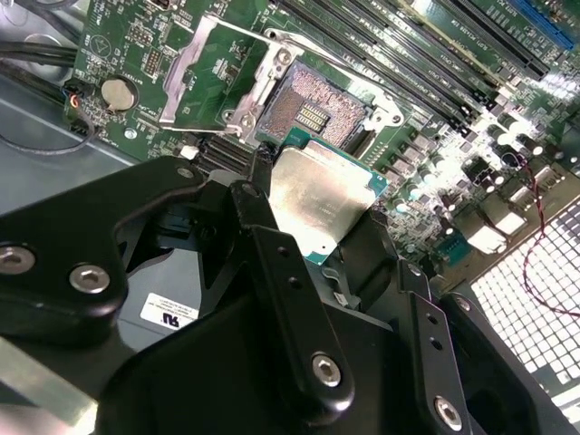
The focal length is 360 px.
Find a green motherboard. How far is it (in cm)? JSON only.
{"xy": [430, 91], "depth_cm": 22.1}
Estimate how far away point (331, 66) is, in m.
0.214
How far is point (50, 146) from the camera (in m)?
0.218
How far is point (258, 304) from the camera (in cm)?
7.8
